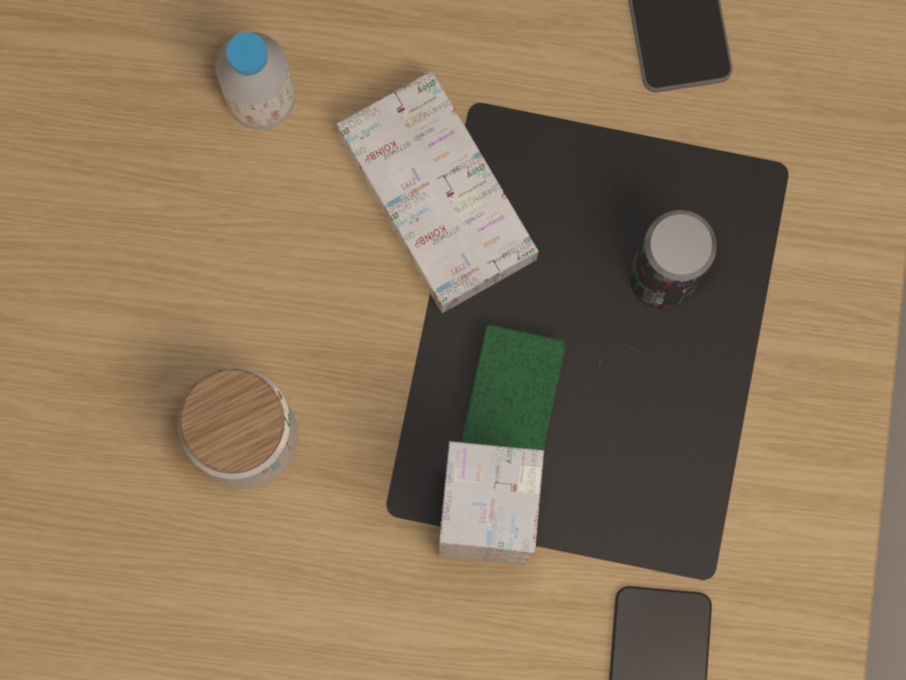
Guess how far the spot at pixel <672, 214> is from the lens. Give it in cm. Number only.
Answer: 156
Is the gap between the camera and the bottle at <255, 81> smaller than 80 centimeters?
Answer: Nope
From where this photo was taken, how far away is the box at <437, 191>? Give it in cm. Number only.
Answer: 166
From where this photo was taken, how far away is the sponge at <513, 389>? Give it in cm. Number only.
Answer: 164
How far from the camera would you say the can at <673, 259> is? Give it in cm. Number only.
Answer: 155
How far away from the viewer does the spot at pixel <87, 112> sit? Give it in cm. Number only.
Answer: 171
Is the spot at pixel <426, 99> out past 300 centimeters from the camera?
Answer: Nope
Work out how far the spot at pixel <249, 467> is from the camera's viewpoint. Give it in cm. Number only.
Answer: 155
